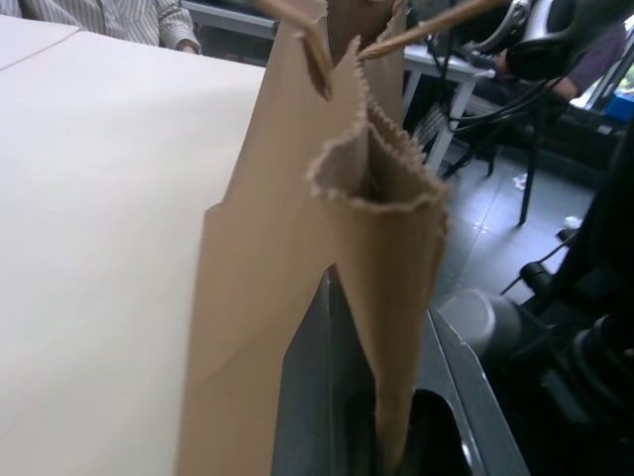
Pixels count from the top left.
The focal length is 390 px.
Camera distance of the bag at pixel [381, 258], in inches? Approximately 2.1 in.
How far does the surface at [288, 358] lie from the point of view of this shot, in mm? Approximately 69 mm.
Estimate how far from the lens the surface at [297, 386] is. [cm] Approximately 6.3 cm.
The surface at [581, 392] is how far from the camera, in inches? Approximately 13.7 in.
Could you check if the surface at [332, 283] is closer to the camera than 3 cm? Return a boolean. False
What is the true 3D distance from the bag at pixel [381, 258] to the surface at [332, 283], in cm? Approximately 2.4 cm.
